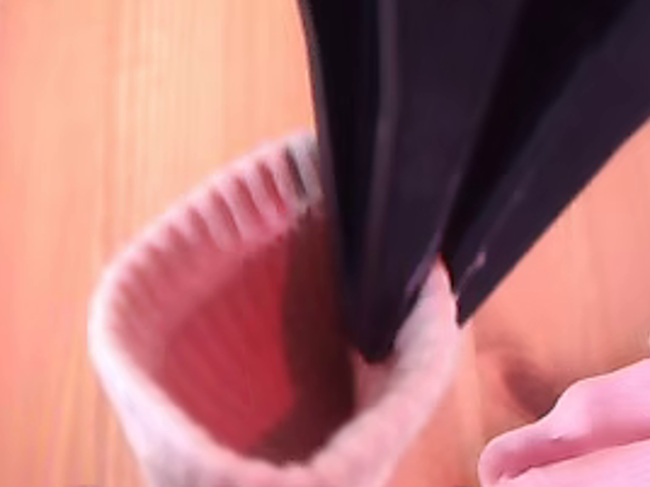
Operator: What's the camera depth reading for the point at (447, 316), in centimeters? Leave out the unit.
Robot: 13.4
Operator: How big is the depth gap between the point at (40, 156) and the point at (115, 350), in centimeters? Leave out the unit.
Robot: 23.7
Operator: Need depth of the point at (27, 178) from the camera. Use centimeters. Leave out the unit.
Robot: 36.2
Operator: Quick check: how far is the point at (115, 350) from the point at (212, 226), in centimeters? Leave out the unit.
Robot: 2.2
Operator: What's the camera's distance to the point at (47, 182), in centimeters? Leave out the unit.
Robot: 36.4
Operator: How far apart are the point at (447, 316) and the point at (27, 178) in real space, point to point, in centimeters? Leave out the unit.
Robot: 25.7
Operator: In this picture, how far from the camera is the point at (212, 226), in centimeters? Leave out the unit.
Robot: 14.4
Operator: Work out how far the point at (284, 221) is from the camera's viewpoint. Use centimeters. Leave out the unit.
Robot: 14.6
